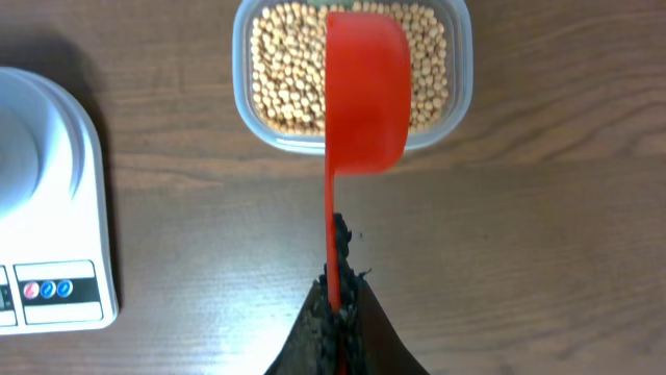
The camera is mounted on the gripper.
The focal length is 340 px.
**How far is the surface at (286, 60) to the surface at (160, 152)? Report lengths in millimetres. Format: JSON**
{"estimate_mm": 145}

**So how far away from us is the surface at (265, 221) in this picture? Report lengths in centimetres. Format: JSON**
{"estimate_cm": 29.9}

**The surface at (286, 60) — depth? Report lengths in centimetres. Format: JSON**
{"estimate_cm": 24.1}

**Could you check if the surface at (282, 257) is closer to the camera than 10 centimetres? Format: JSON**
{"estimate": false}

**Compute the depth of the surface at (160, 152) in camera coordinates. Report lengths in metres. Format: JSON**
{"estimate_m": 0.297}

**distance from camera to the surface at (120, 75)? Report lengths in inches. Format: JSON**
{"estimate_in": 11.6}

